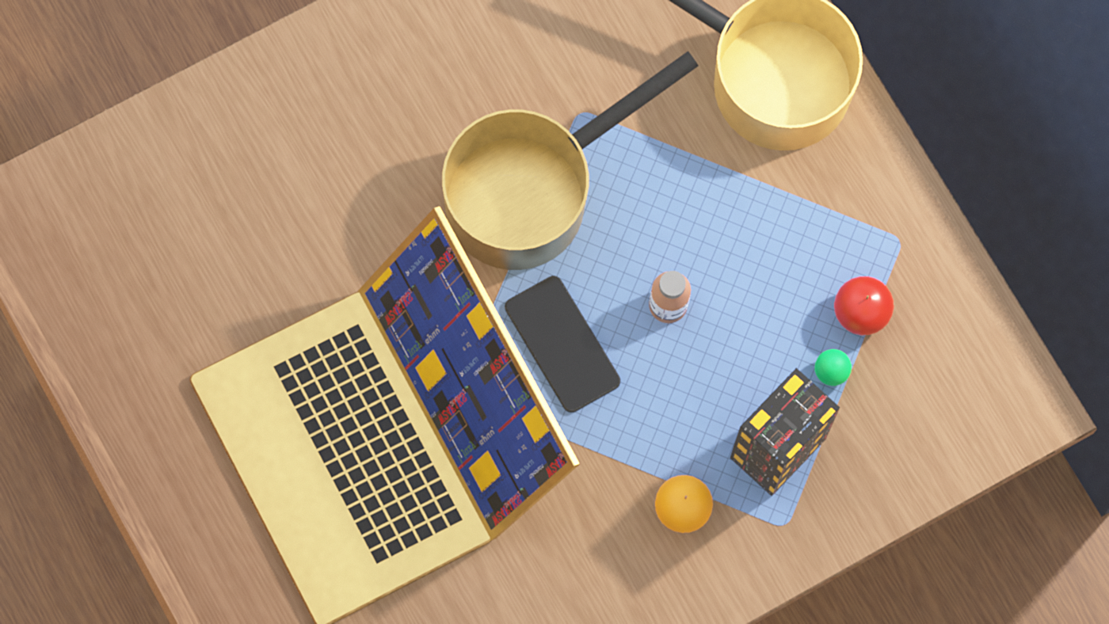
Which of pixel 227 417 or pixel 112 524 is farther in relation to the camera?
pixel 112 524

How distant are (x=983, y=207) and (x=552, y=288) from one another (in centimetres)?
91.0

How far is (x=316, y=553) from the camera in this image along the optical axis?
3.894 meters

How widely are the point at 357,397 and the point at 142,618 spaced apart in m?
1.011

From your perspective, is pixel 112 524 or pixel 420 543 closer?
pixel 420 543

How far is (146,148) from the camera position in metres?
4.029

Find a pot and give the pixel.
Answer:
[783,69]

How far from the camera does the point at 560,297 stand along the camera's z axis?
3983 mm

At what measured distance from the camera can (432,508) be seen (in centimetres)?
391.0

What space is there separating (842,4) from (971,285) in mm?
901

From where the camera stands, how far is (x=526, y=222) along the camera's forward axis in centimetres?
401.0

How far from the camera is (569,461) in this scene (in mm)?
3751

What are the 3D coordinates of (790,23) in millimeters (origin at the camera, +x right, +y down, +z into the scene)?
(283, -347, 4083)

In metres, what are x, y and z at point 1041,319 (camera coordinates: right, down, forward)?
(0.670, 0.010, 4.679)

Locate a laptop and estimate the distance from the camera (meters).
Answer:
[386,428], 3.933 meters

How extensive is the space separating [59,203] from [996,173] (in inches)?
50.55

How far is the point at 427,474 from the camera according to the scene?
3920 millimetres

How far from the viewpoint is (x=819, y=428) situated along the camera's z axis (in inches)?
149.18
